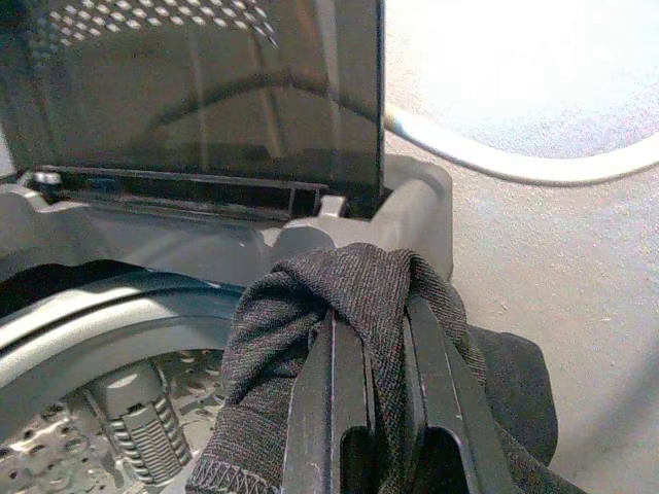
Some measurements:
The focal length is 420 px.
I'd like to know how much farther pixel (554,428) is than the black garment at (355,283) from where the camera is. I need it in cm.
4.8
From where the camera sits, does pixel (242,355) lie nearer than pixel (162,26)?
Yes.
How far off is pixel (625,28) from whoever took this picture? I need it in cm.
35.3
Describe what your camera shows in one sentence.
My gripper is holding a piece of dark fabric beside an open top-loading washing machine, with a pale hose running along the light wall behind it.
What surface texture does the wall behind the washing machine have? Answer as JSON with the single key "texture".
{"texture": "rough and bumpy"}
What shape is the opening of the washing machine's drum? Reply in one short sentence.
The drum's opening is round.
